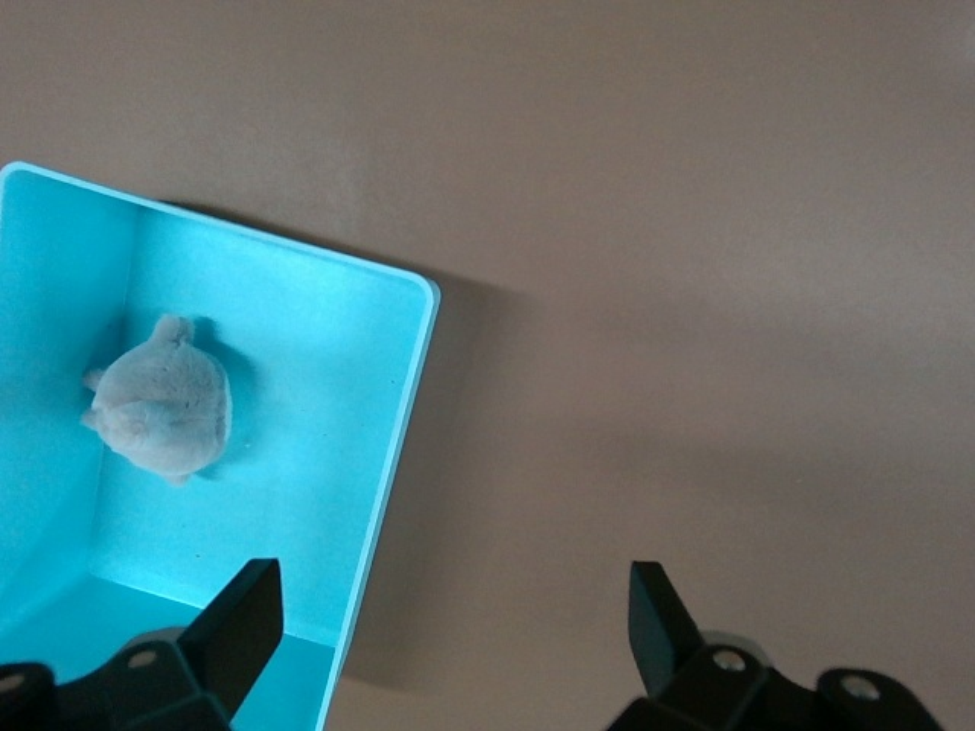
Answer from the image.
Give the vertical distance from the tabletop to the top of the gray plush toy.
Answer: 4.0 in
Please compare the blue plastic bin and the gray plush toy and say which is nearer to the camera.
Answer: The gray plush toy
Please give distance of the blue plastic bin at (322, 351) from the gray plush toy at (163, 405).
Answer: 4.3 in
